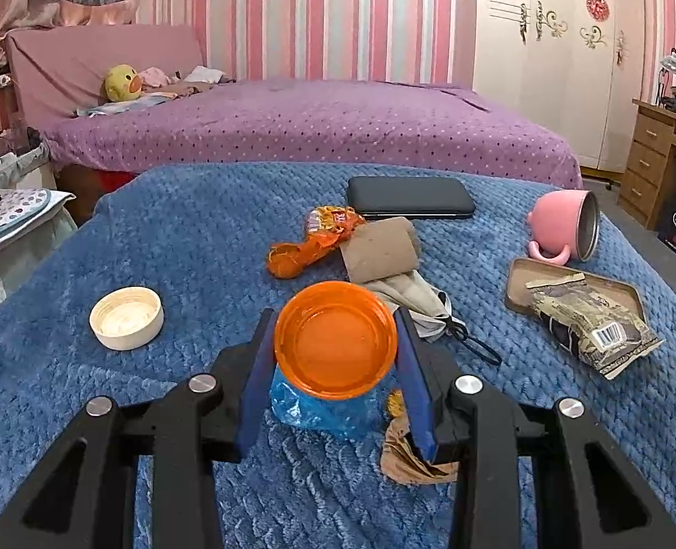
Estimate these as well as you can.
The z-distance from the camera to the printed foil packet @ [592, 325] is 20.6 cm.
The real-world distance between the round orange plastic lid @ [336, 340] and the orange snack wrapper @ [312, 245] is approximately 17.8 cm.
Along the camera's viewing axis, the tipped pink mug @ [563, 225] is 31.0 cm out.
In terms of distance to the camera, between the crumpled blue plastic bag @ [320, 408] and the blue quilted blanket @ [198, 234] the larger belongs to the blue quilted blanket.
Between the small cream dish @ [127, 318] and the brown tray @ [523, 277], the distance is 34.7 cm.
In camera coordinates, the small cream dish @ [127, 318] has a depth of 23.7 cm.
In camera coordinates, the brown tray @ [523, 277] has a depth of 30.6 cm.
